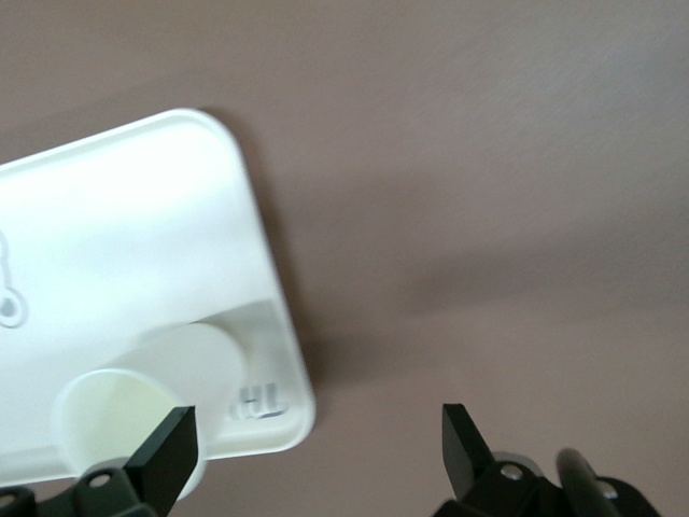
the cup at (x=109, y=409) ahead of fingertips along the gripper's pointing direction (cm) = 6.1
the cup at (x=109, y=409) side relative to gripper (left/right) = left
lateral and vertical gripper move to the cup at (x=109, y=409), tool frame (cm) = left by 11.9; down by 3.0
